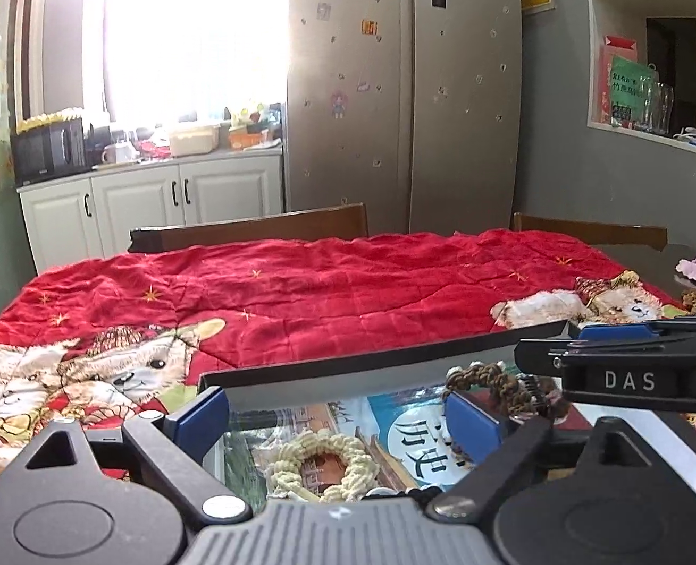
[request] Straight-line distance, the spot at column 467, row 3 to the spot at column 224, row 323? Report lengths in m. Answer in JSON.
[reply] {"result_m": 1.46}
[request] Would you say the spot at column 470, row 167 sits under 3.4m away from the camera? Answer in JSON.
[reply] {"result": true}
[request] Depth-wise, how much farther is the spot at column 510, row 42 than the spot at column 327, row 538? Report lengths in m. Answer in JSON.
[reply] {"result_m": 1.20}
[request] Could you work out the distance between the spot at column 36, row 74 and the spot at column 327, row 538? Report lengths in m. Answer in JSON.
[reply] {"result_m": 2.56}
[request] how far away is the spot at column 470, row 167 from the spot at column 510, row 42
Report lengths in m. Answer in JSON.
[reply] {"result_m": 0.56}
[request] For this image, determine the depth of the spot at column 36, row 74. Report lengths in m. Answer in JSON.
[reply] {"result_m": 1.47}
[request] Camera-to-spot at column 467, row 3 range? Report lengths in m. Answer in JSON.
[reply] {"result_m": 1.17}
[request] Can you tell me which is farther away, the spot at column 224, row 323 or the spot at column 502, row 165? Answer in JSON.
[reply] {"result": "spot at column 502, row 165"}
